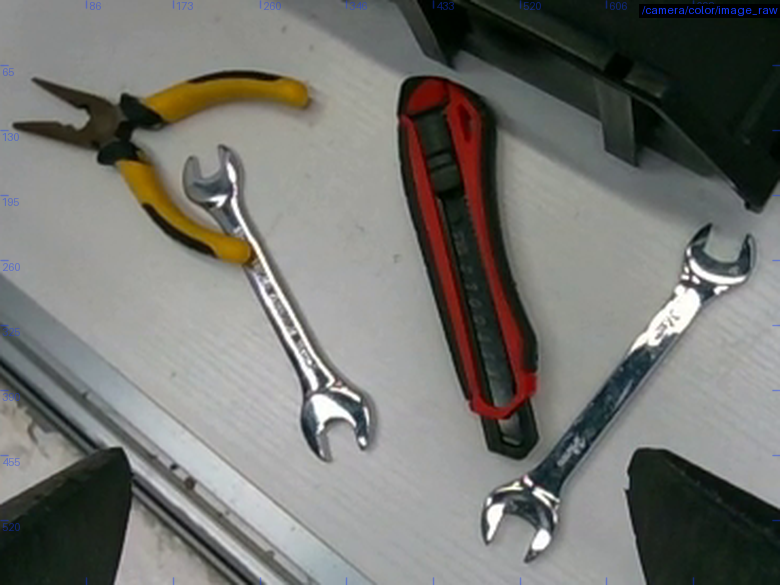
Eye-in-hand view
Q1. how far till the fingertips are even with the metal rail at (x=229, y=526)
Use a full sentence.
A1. Only counting the approach direction, the metal rail at (x=229, y=526) is forward of the fingertip plane by 9.9 centimetres.

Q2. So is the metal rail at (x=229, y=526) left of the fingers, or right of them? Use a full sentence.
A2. With the gripper as reference, the metal rail at (x=229, y=526) sits to the left.

